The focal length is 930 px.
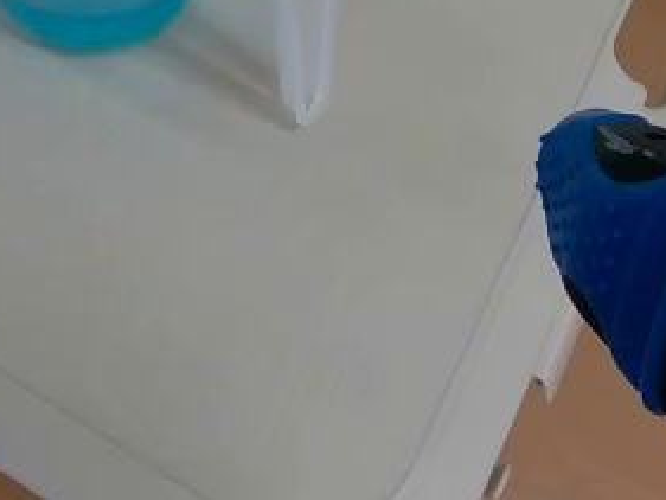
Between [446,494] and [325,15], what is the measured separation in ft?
0.47

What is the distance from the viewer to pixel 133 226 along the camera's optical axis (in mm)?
290

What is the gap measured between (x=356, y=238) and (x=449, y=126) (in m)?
0.05

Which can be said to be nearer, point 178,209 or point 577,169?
point 577,169

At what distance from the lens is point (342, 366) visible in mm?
285

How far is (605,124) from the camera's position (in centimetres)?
10.5

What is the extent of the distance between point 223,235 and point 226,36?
74mm

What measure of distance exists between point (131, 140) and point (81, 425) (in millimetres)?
91

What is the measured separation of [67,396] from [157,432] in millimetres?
28

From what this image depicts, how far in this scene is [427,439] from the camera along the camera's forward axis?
280mm

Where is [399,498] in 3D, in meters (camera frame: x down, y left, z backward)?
(0.068, -0.018, -0.273)

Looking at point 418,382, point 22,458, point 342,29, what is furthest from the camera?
point 342,29

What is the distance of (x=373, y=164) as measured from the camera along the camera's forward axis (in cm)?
30.9

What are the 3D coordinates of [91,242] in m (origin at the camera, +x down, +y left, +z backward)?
(-0.002, 0.075, -0.286)

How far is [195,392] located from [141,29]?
0.12 metres

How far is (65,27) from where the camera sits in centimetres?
28.7

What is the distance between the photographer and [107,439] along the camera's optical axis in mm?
268

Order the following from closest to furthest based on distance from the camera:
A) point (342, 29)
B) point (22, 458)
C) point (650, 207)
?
1. point (650, 207)
2. point (22, 458)
3. point (342, 29)

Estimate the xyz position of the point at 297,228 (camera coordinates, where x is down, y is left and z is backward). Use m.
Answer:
(-0.007, 0.012, -0.298)

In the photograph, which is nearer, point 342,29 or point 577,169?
point 577,169

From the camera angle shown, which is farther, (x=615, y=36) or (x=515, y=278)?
(x=615, y=36)

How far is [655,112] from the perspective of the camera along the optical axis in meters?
0.34

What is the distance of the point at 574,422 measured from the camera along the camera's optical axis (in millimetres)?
521
